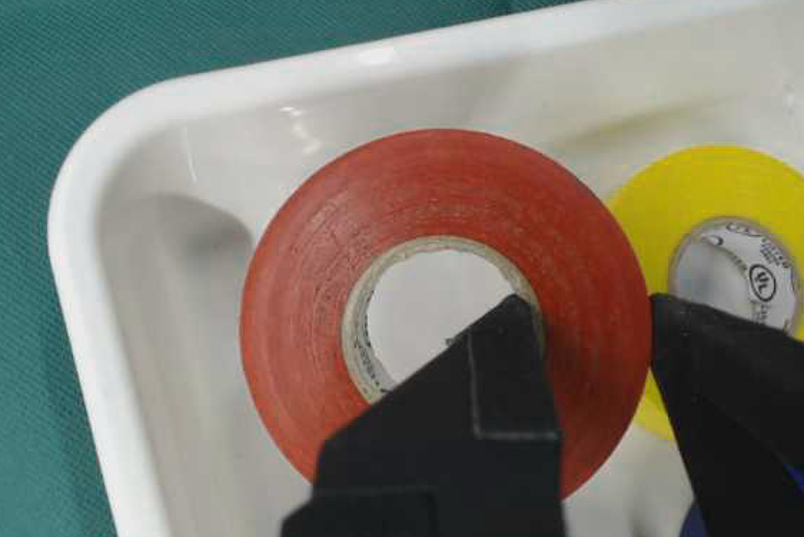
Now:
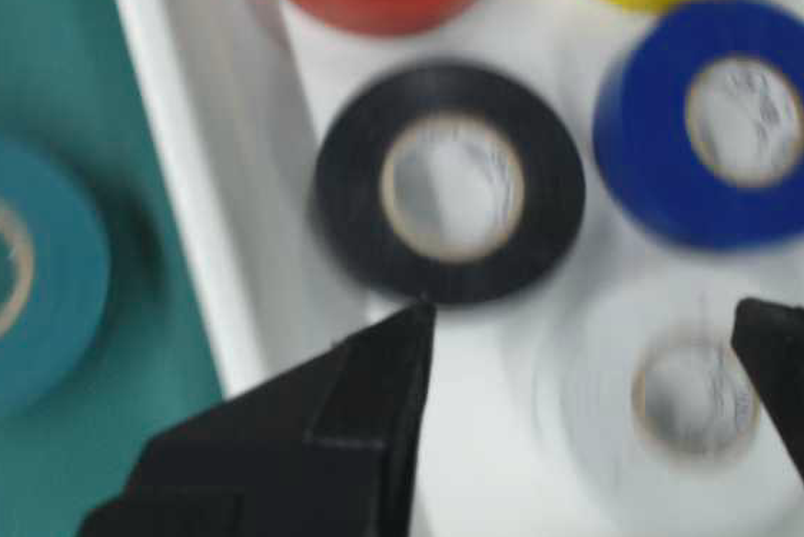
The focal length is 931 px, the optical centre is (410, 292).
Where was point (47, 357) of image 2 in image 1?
out of view
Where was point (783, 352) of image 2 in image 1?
on the gripper
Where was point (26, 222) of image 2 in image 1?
out of view
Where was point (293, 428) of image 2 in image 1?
on the gripper
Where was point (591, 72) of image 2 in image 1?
[670, 529]
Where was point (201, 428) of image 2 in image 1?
on the gripper
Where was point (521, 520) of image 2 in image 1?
out of view
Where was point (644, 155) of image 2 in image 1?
out of view
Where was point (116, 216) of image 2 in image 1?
out of view
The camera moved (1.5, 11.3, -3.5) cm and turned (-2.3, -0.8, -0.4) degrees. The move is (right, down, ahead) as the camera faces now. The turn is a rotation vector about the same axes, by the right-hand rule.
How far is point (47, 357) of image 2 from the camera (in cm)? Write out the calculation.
In image 1: out of view, so can't triangulate
Depth ~ 21.9 cm
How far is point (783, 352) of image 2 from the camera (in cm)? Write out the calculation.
In image 1: it moves with the camera, so can't triangulate
Depth ~ 14.9 cm
